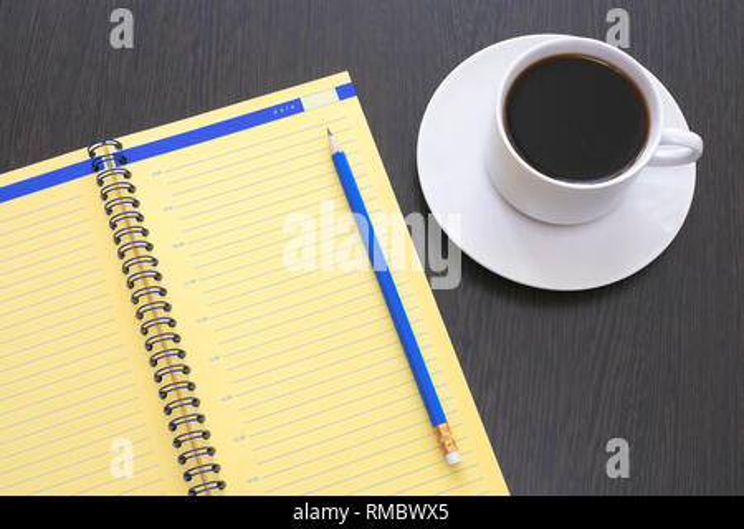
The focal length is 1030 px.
The blue pencil seen at (394, 303) — real length? No need to be exact. Use a full sentence.

Measured end to end, the blue pencil seen at (394, 303) is approximately 177 millimeters.

The metal spiral coil seen at (154, 318) — how wide is it in reality? No need to be exact. Use a full sentence.

To fit around the metal spiral coil seen at (154, 318), the fingers should spread 17 millimeters.

What's the white coffee cup seen at (572, 194)'s width? No need to be exact. Use a full sentence.

A gripper closing on the white coffee cup seen at (572, 194) needs an opening of about 84 millimeters.

Teleop here, how wide is the white saucer seen at (518, 230) so I can set the jaws? No need to be exact. Use a full sentence.

Width-wise, the white saucer seen at (518, 230) comes in at 132 millimeters.

open gripper how much for the blue pencil seen at (394, 303)? No need to be exact. Use a full sentence.

Side to side, the width of the blue pencil seen at (394, 303) is about 7 millimeters.

From the metal spiral coil seen at (154, 318), how far is the white saucer seen at (518, 230)? No need to be exact. Use a full sentence.

The Euclidean distance from the metal spiral coil seen at (154, 318) to the white saucer seen at (518, 230) measures 189 millimeters.

